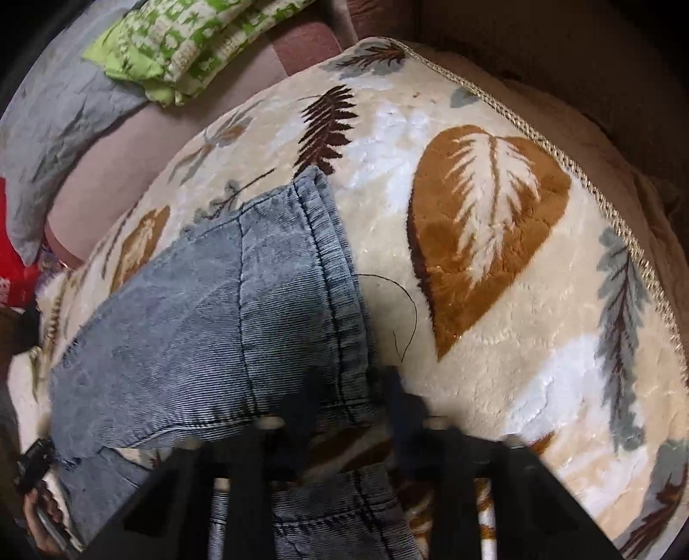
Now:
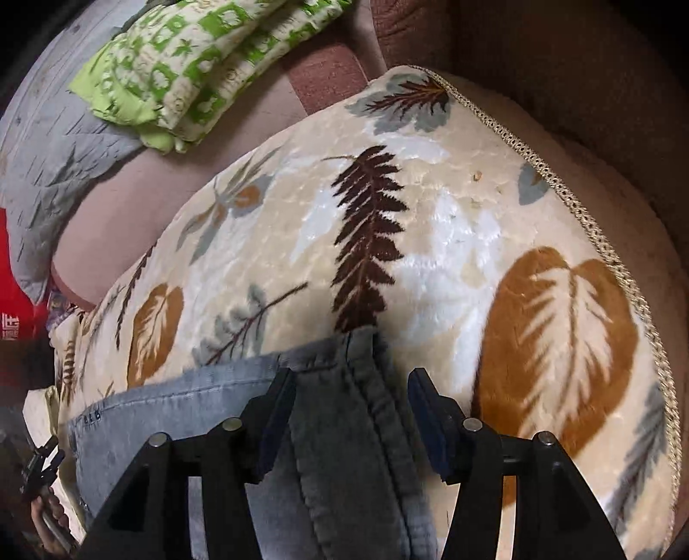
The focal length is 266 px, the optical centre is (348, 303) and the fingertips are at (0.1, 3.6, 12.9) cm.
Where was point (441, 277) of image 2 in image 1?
[379, 145]
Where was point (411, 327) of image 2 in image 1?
[353, 179]
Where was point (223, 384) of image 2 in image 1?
[197, 236]
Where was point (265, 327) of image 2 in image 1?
[236, 202]
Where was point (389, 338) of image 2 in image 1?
[336, 188]
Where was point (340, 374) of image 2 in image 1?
[287, 193]
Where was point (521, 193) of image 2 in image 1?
[453, 102]
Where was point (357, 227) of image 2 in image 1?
[317, 130]
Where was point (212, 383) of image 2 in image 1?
[188, 240]
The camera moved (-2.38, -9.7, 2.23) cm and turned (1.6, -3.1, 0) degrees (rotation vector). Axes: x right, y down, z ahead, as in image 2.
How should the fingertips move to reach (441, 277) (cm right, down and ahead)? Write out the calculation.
Same point in image 1: (379, 145)
Lens distortion: too large to triangulate
Depth by eye ≈ 15.4 cm
Right of the camera ≈ 5.6 cm
Down from the camera ≈ -1.6 cm
From the fingertips = (right, down, depth) − fingertips = (5.6, -1.6, 15.4) − (0.1, 3.6, 12.9) = (5.5, -5.2, 2.5) cm
Between the fingers? no
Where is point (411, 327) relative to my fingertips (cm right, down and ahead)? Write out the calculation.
Same point in image 1: (353, 179)
Lens distortion: too large to triangulate
Depth by eye ≈ 15.1 cm
Right of the camera = (x − centre x) × depth / focal length = (411 − 348) × 15.1 / 266 = 3.6 cm
Down from the camera = (y − centre y) × depth / focal length = (327 − 303) × 15.1 / 266 = 1.4 cm
From the fingertips = (right, down, depth) − fingertips = (3.6, 1.4, 15.1) − (0.1, 3.6, 12.9) = (3.5, -2.2, 2.2) cm
Between the fingers? no
